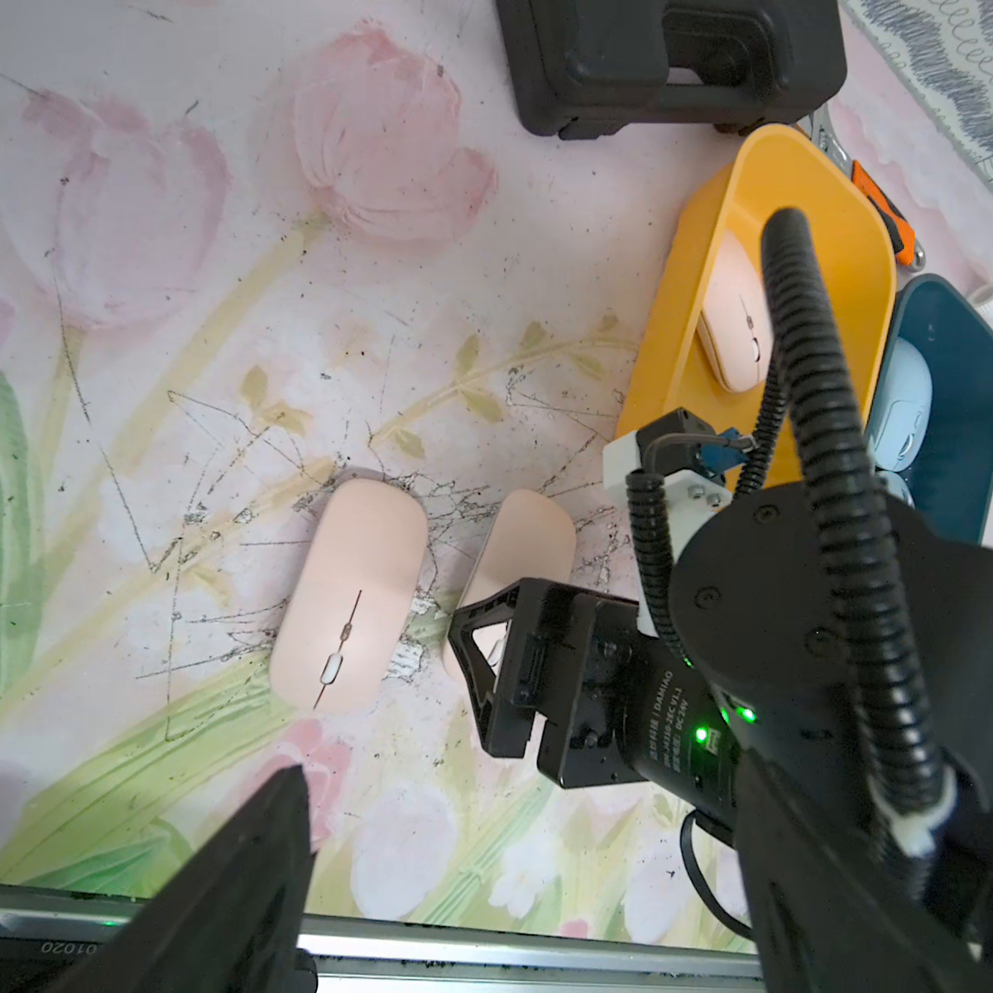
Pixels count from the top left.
- forward gap from the gripper tips along the gripper's pointing direction to the yellow bin at (783,174): 35.6 centimetres
- lateral move to align with the yellow bin at (783,174): right by 17.1 centimetres
